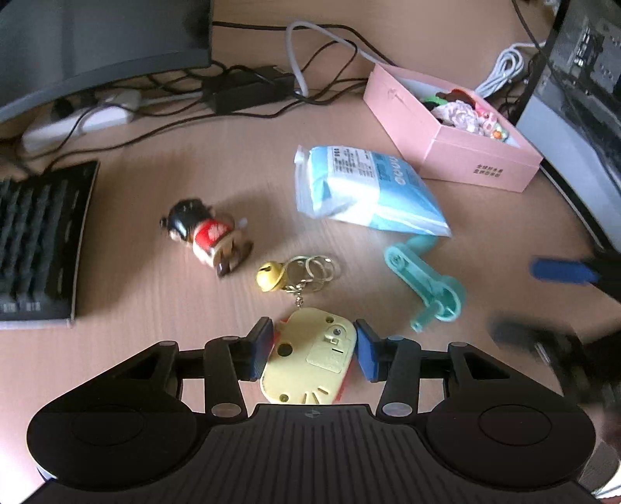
I'd like the distance from the camera to the gold bell at pixel [272, 276].
17.8 cm
What is the depth value of the point at [93, 131]?
26.3 cm
does the teal plastic crank at pixel [423, 287] exceed 50 cm in distance from the camera
(Y/N)
N
Could you figure out which of the pink box at pixel [481, 159] and the yellow keychain toy at pixel [311, 359] is farther away?
The pink box
What is the distance between the camera and the blue tissue pack at pixel [365, 190]?
19.8 cm
Camera-to-doll figurine at pixel [206, 237] range?
17.7 cm
How far away from the viewer does the power brick at pixel [248, 89] sit?
30.3 cm
